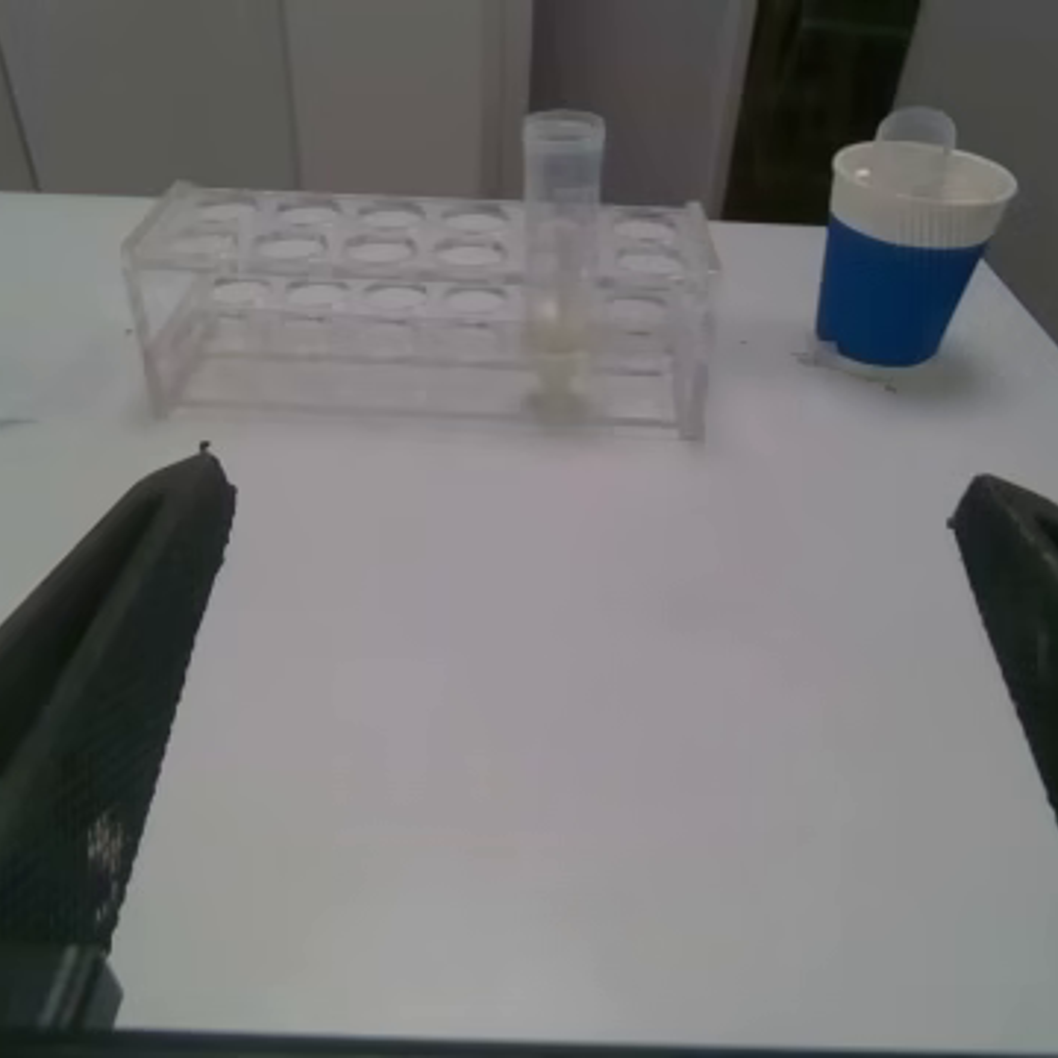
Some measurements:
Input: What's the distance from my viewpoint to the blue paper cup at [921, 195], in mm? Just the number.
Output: 405
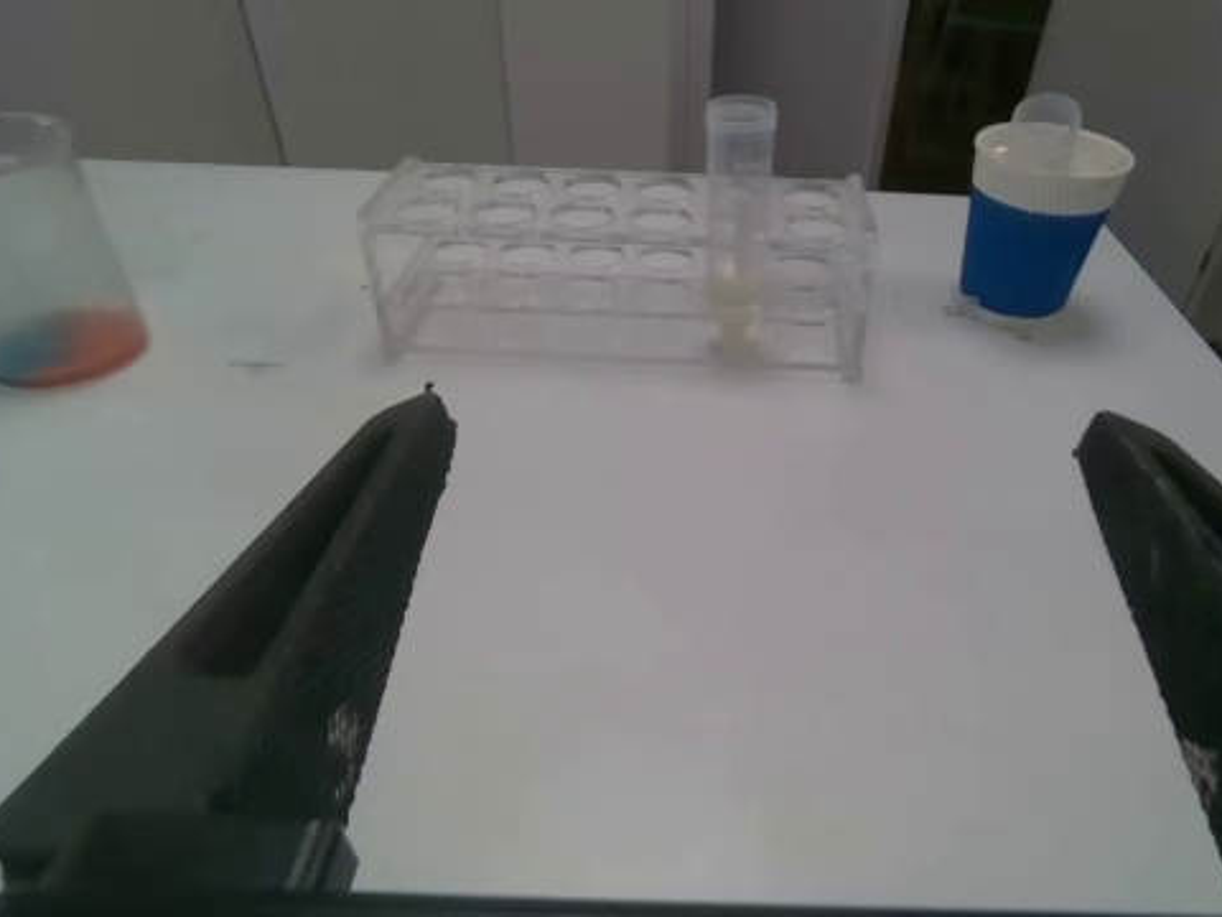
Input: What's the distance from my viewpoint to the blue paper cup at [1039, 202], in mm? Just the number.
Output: 407
